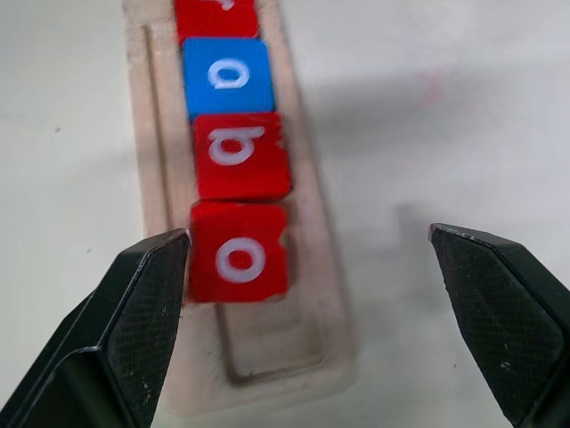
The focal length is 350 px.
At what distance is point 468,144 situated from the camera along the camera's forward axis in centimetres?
14.6

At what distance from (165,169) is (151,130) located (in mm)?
15

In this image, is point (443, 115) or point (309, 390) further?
point (443, 115)

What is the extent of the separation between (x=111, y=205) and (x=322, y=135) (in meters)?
0.078

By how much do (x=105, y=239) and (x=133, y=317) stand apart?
56mm

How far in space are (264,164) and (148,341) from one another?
0.213 feet

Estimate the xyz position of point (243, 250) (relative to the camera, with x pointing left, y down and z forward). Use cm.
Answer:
(1.1, 1.1, 10.7)

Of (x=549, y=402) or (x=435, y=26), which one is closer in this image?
(x=549, y=402)

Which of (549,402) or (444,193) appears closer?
(549,402)

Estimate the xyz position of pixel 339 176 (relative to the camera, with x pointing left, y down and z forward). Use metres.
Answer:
(-0.022, -0.014, 0.130)

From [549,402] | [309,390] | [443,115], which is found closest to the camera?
[549,402]

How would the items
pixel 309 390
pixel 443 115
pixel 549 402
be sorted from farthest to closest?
pixel 443 115, pixel 309 390, pixel 549 402

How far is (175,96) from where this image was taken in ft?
0.404

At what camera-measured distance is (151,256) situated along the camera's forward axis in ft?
0.242

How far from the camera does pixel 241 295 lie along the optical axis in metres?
0.106

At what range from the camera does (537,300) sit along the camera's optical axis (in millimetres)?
63

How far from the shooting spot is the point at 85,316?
61mm

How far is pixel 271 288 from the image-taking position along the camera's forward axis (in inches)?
4.24

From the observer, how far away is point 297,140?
0.129m

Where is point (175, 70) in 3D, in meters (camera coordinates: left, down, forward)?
(0.038, -0.051, 0.125)

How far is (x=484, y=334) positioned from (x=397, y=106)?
3.83 inches

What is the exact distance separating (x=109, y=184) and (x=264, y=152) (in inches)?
2.07

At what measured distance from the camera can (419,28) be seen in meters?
0.156
